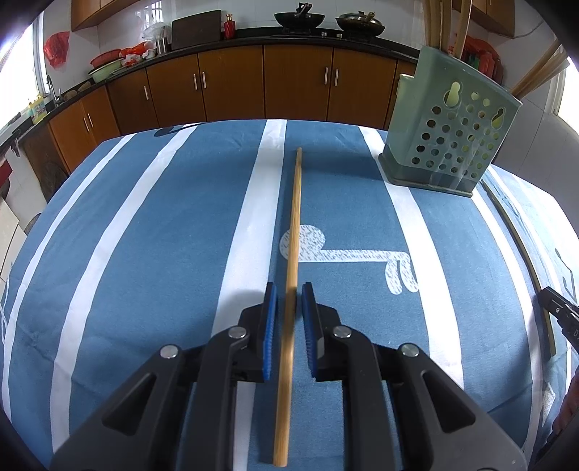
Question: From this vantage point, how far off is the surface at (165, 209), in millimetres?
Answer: 174 mm

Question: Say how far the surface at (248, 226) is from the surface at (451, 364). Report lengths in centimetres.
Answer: 17.5 cm

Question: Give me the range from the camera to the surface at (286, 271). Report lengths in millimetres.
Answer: 141 mm

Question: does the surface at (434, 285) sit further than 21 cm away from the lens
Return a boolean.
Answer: False

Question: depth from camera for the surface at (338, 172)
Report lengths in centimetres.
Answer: 21.1 cm

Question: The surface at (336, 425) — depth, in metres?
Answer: 0.082 m

